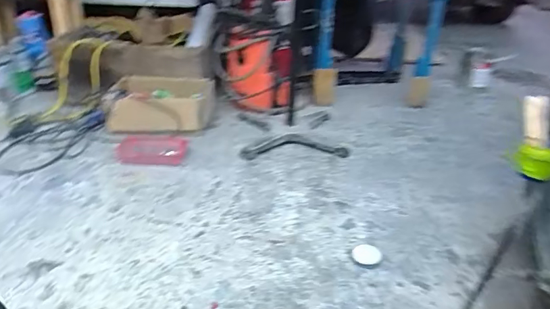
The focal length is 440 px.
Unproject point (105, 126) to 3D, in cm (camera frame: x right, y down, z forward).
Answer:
(-62.6, -10.5, 161.2)

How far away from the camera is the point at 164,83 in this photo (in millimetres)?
1807

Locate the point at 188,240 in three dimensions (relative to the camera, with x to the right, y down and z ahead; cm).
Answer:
(-22.9, 22.6, 115.1)

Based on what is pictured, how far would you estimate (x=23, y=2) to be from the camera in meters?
1.919

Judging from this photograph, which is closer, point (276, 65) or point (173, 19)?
point (276, 65)

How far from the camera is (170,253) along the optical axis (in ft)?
3.614

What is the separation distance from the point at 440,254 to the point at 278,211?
0.456m

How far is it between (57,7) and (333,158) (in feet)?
4.282

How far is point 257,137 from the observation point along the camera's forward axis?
5.316 ft

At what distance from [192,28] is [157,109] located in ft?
2.279

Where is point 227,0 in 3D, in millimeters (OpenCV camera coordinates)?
(-224, -724, 2046)

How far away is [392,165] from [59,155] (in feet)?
3.848

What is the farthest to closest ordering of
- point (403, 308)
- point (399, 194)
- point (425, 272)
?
point (399, 194) → point (425, 272) → point (403, 308)

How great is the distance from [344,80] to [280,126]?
75.4 centimetres

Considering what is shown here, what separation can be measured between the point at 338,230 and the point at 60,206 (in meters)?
0.809

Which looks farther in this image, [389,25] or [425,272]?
[389,25]

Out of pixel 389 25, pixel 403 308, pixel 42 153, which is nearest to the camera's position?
pixel 403 308

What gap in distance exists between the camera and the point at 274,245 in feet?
3.782

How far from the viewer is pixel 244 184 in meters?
1.397

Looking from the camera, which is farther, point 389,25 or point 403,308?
point 389,25

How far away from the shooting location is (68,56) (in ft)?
6.105

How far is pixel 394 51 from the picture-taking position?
93.39 inches

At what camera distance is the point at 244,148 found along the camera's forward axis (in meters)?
1.562
